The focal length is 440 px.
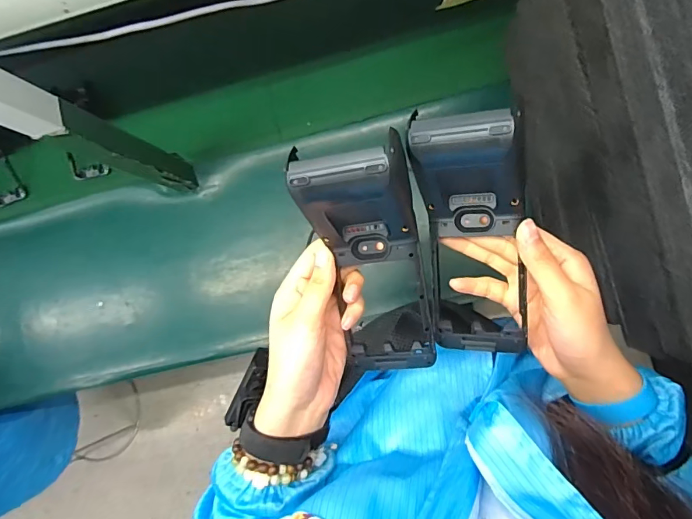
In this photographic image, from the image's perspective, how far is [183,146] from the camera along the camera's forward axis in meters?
0.816

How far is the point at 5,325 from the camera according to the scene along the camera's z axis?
0.976 metres

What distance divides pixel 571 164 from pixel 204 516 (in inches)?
20.86

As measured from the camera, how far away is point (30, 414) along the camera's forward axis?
47.22 inches

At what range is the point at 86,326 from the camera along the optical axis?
2.854 feet

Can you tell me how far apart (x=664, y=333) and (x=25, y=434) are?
143.3 centimetres

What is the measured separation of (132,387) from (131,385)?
0.041 feet

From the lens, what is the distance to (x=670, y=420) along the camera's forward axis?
293 millimetres

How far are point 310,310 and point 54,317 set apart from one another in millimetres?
827

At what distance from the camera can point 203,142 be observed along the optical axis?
0.817m

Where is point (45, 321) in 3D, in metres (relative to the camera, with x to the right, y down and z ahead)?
(-0.608, 0.127, 0.939)

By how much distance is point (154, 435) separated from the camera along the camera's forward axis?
1.695 meters

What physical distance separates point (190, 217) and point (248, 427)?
0.581 metres

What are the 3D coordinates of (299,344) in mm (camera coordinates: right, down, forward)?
(-33, 62, 320)

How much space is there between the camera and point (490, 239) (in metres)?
0.330

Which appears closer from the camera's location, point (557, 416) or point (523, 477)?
point (523, 477)

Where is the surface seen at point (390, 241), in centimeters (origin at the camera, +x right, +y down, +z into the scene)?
(3.4, -1.3, 31.9)

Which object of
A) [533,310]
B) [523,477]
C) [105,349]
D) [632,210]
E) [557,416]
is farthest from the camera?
[105,349]

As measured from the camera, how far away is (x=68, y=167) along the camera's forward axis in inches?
35.08

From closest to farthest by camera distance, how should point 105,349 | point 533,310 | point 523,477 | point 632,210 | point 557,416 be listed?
point 523,477, point 557,416, point 533,310, point 632,210, point 105,349

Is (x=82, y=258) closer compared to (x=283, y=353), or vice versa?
(x=283, y=353)

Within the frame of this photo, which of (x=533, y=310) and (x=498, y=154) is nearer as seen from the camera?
(x=498, y=154)

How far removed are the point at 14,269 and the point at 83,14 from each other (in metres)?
0.717
